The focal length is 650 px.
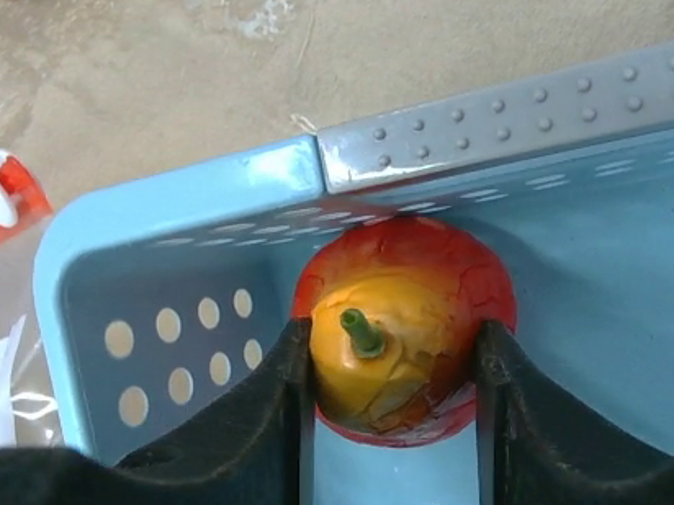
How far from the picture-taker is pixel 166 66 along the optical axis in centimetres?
21.4

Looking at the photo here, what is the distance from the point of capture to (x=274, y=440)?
0.275 feet

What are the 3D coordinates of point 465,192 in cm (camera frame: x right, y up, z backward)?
(2.8, 1.3, -13.6)

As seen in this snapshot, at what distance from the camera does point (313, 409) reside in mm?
121

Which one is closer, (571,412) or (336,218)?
(571,412)

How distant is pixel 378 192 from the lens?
113 mm

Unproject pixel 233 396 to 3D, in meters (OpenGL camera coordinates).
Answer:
(-0.016, -0.022, -0.100)

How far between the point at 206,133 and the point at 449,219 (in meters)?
0.085

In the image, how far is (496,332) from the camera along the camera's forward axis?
0.129 metres

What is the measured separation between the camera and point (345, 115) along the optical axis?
192mm

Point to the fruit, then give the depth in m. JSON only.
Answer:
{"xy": [403, 298], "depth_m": 0.125}

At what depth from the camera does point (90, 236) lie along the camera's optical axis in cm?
12.4

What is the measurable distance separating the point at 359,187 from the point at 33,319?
14.4cm

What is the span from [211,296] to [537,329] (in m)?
0.088

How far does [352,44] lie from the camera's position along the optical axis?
0.623 ft

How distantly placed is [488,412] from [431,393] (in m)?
0.015

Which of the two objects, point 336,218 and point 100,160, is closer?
point 336,218

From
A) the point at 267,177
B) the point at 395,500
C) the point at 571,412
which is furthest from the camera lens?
the point at 395,500
